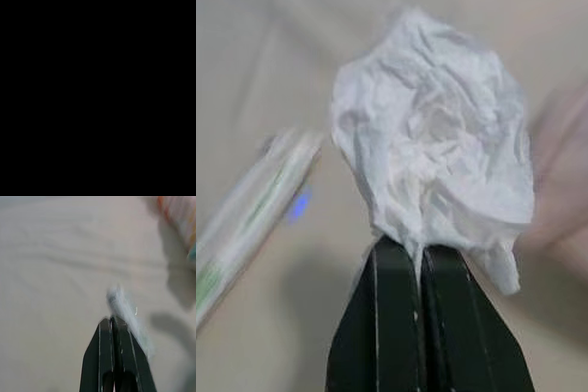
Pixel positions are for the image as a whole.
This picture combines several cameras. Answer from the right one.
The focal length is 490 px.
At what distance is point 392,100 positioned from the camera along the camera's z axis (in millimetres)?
116

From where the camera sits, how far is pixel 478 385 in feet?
0.219

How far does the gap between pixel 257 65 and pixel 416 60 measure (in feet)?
0.927

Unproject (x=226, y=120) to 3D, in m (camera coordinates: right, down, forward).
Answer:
(-0.114, -0.052, 0.328)

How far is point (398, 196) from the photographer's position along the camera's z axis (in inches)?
4.13

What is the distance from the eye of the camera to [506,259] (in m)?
0.104

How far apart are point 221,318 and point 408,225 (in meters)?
0.164

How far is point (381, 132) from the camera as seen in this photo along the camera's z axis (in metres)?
0.110

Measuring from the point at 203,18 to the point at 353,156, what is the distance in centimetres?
39.0

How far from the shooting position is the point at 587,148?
0.145 metres

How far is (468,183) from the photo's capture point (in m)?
0.108

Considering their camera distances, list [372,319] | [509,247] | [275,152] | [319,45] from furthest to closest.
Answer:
[319,45], [275,152], [509,247], [372,319]

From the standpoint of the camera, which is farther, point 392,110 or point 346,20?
point 346,20

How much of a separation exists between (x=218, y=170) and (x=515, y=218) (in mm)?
234

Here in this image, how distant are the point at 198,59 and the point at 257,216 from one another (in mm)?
199

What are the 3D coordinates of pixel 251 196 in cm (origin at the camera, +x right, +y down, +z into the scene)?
(-7.7, 0.0, 26.2)

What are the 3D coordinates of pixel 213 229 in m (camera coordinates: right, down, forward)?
(-0.092, 0.018, 0.248)

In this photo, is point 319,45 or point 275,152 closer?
point 275,152

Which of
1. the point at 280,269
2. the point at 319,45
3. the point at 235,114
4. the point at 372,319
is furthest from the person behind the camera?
the point at 319,45

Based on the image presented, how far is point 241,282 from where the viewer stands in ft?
0.790

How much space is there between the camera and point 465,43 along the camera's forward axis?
124 mm

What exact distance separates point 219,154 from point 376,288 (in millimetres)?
252

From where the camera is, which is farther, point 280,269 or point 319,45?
point 319,45
